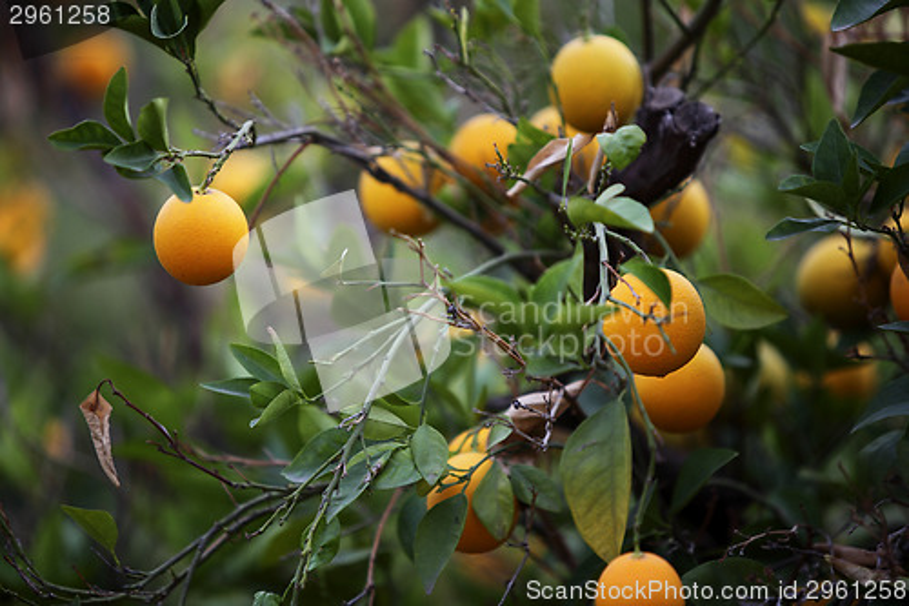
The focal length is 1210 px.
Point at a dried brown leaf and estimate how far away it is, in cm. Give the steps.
Pixel: (100, 432)
Endpoints: (93, 392), (117, 486)
Apparent size = √((117 − 93)² + (486 − 392)²) = 97 px
True size ≈ 7.2 cm
Distance from the camera = focal length × true size / apparent size = 1210 × 7.2 / 97 = 89.8 cm
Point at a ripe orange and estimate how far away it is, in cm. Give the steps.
Pixel: (648, 332)
Endpoints: (615, 344), (702, 303)
Apparent size = √((702 − 615)² + (344 − 303)²) = 96 px
True size ≈ 6.9 cm
Distance from the camera = focal length × true size / apparent size = 1210 × 6.9 / 96 = 87.0 cm
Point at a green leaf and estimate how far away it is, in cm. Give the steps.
Pixel: (599, 479)
Endpoints: (600, 410), (600, 555)
Apparent size = 555 − 410 = 145 px
True size ≈ 10.4 cm
Distance from the camera = focal length × true size / apparent size = 1210 × 10.4 / 145 = 86.8 cm
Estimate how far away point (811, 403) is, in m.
1.261
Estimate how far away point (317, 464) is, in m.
0.921
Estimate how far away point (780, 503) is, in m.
1.092
